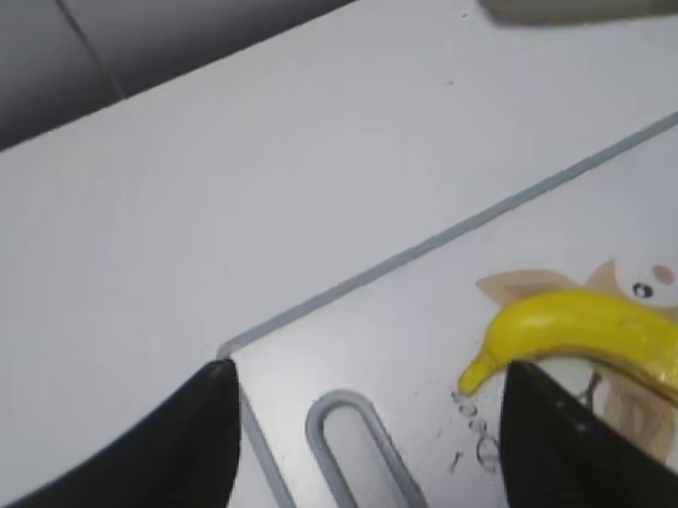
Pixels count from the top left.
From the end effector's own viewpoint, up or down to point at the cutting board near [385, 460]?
Down.
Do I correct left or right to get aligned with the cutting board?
Right.
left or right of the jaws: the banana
Right.
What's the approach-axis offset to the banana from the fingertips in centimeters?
Approx. 18.0 centimeters.
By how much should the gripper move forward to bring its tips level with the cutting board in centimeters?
Approx. 15.9 centimeters.
